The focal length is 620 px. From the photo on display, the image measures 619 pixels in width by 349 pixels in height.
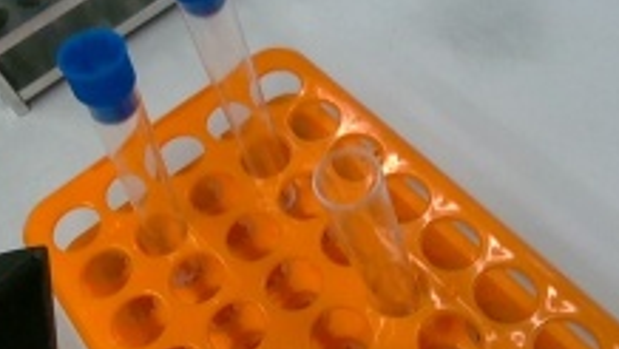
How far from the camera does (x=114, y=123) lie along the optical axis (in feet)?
0.509

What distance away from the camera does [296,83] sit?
0.873ft

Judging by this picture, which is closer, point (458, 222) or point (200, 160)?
point (458, 222)

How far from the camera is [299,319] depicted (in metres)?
0.184

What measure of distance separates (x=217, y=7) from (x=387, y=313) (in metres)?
0.099

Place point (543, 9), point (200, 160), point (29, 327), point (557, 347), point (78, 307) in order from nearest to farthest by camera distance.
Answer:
point (29, 327), point (557, 347), point (78, 307), point (200, 160), point (543, 9)

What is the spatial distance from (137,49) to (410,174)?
0.603ft

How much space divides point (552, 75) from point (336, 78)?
9.7cm

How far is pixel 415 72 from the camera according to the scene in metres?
0.295

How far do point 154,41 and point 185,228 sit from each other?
0.516 ft

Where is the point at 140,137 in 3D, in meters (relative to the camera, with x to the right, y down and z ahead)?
(-0.045, -0.010, 0.164)

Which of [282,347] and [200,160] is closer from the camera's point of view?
[282,347]

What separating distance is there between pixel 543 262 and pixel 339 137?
0.079m

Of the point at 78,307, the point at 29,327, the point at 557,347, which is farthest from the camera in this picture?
the point at 78,307

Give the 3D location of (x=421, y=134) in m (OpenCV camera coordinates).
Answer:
(0.049, -0.017, 0.275)

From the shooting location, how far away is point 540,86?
0.282m

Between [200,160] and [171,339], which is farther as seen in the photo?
[200,160]

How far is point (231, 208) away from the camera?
21.0 cm

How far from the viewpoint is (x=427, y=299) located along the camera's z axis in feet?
0.602

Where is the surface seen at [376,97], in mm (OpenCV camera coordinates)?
(30, -35, 290)

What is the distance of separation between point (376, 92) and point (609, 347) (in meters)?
0.157

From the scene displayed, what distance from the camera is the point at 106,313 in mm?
192

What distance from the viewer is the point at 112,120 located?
0.154 m
